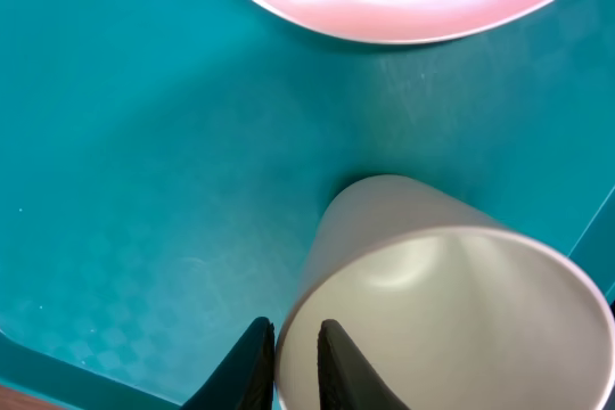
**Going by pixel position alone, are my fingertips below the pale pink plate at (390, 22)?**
Yes.

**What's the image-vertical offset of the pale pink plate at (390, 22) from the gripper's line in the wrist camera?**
7.5 centimetres up in the tool frame.

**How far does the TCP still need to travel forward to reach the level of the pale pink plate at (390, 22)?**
That'd be 6.9 centimetres.

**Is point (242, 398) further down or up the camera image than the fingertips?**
Point (242, 398) is further down in the camera image.

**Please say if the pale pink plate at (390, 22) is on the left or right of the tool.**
It's right for the pale pink plate at (390, 22).

